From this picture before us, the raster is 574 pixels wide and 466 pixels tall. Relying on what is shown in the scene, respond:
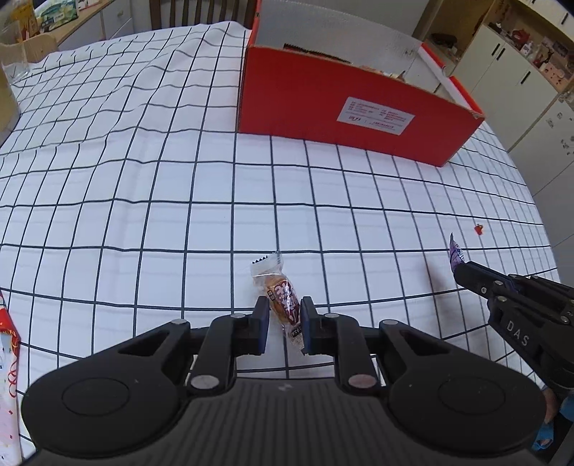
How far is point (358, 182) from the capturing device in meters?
0.270

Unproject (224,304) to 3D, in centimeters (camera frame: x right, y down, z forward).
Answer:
(-4.4, 4.8, 19.2)

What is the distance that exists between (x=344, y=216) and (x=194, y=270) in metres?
0.142

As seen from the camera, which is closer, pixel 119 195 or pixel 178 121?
pixel 119 195

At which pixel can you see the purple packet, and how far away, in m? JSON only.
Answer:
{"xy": [455, 253], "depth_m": 0.201}

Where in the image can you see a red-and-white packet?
[7, 344]

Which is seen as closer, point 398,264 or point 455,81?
point 398,264

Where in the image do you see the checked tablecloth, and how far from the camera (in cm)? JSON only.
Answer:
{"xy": [144, 201], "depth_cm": 21.4}

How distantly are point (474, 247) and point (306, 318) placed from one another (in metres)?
0.269

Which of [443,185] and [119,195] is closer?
[119,195]

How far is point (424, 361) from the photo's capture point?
0.061 m

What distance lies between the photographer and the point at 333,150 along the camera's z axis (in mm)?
284

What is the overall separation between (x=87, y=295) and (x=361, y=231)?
24.6 centimetres

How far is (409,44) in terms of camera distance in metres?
0.318

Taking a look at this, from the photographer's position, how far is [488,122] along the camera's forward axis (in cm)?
156.7

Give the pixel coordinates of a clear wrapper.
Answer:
[282, 296]

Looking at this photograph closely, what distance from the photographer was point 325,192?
25.5 cm

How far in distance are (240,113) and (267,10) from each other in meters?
0.207

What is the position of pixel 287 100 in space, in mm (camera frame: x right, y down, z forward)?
(4, -131, 229)

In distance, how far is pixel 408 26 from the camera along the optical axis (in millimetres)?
863

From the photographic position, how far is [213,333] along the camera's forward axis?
3.44 inches
